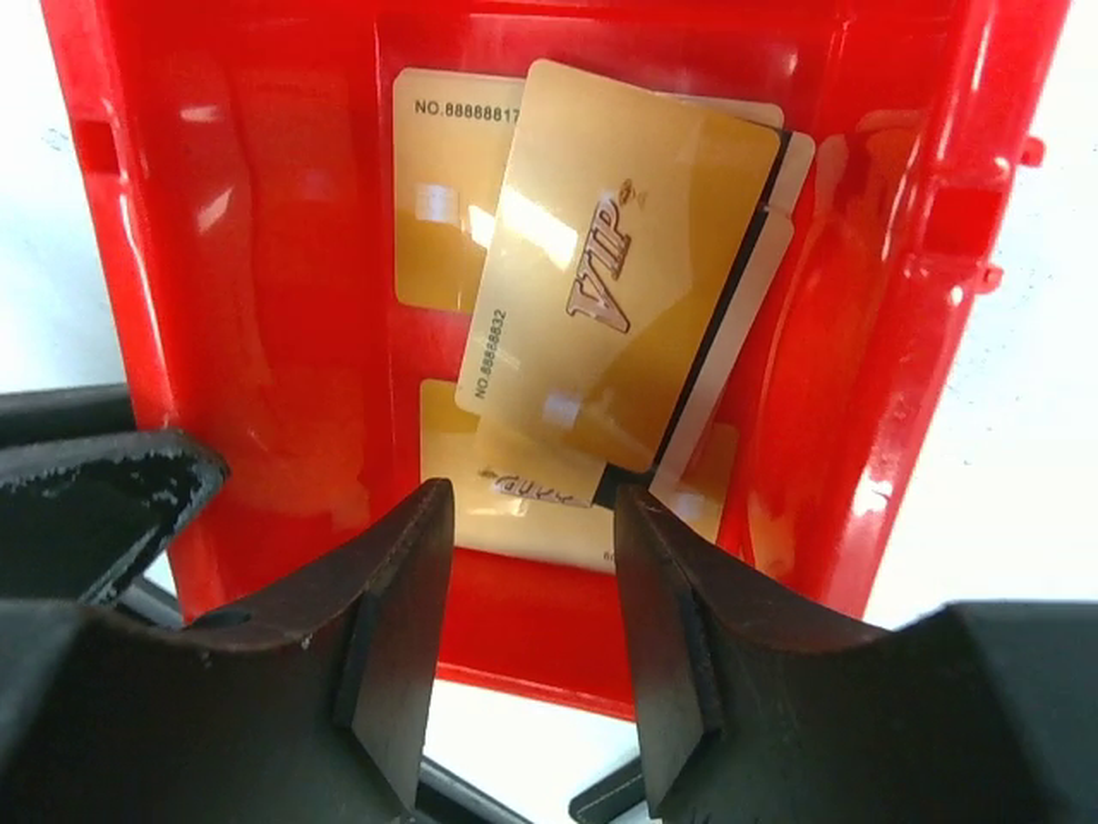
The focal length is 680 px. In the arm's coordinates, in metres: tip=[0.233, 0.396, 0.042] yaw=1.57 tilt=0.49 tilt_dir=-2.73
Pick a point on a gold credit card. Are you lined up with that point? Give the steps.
Gold credit card: at (630, 189)
Spot straight below the gripper: (558, 436)
Offset right in the picture ~ 0.016 m
Offset up in the picture ~ 0.062 m
Picture right, in the arm's axes = (cos(yaw), sin(yaw)) = (cos(1.57), sin(1.57)) = (0.001, 1.000)
Picture up, in the arm's axes = (-sin(yaw), cos(yaw)) = (-1.000, 0.001)
Move = offset right * picture right + offset up * picture up = 0.016 * (0.001, 1.000) + 0.062 * (-1.000, 0.001) = (-0.062, 0.016) m
New position = tip + move = (0.233, 0.396) + (-0.062, 0.016) = (0.171, 0.412) m
Length of the move = sqrt((-0.062)**2 + 0.016**2) = 0.064 m
Lined up (within 0.02 m)? 0.064 >= 0.02, so no
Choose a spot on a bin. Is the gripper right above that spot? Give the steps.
Bin: at (234, 119)
Spot straight below the gripper: (558, 436)
Offset right in the picture ~ -0.050 m
Offset up in the picture ~ 0.077 m
Picture right, in the arm's axes = (cos(yaw), sin(yaw)) = (cos(1.57), sin(1.57)) = (0.001, 1.000)
Picture up, in the arm's axes = (-sin(yaw), cos(yaw)) = (-1.000, 0.001)
Move = offset right * picture right + offset up * picture up = -0.050 * (0.001, 1.000) + 0.077 * (-1.000, 0.001) = (-0.077, -0.050) m
New position = tip + move = (0.233, 0.396) + (-0.077, -0.050) = (0.156, 0.346) m
Length of the move = sqrt((-0.077)**2 + (-0.050)**2) = 0.092 m
Lined up (within 0.02 m)? 0.092 >= 0.02, so no
